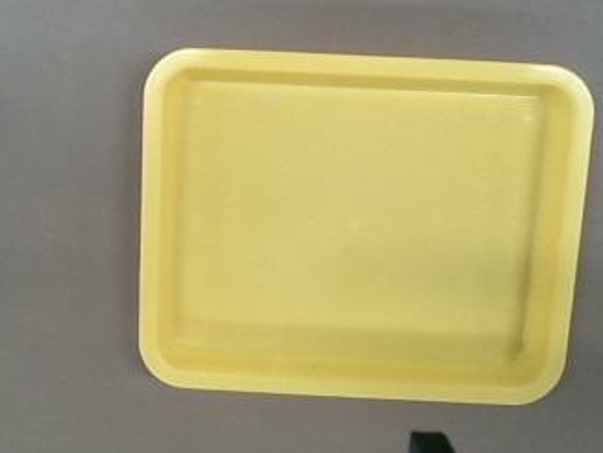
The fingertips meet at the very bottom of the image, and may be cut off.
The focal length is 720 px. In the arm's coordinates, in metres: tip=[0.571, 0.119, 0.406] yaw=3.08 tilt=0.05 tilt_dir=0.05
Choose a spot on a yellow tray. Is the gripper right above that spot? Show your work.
Yellow tray: at (370, 65)
Spot straight below the gripper: (259, 198)
Gap right in the image ≈ 0.085 m
Gap up in the image ≈ 0.102 m
Image right, in the arm's axes = (cos(yaw), sin(yaw)) = (cos(3.08), sin(3.08)) = (-0.998, 0.062)
Image up, in the arm's axes = (-sin(yaw), cos(yaw)) = (-0.062, -0.998)
Move = gap right × image right + gap up × image up = 0.085 × (-0.998, 0.062) + 0.102 × (-0.062, -0.998) = (-0.091, -0.097) m
Target = tip + move = (0.571, 0.119) + (-0.091, -0.097) = (0.480, 0.022) m
Distance to move = √((-0.091)² + (-0.097)²) = 0.133 m
Lined up (within 0.02 m)? 0.133 ≥ 0.02, so no
